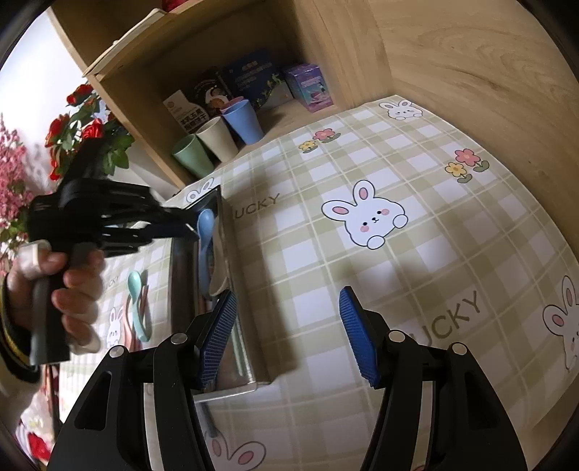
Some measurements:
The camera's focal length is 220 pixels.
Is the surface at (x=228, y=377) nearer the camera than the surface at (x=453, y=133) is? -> yes
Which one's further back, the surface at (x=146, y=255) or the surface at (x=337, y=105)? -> the surface at (x=337, y=105)
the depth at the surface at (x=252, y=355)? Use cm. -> 16.6 cm
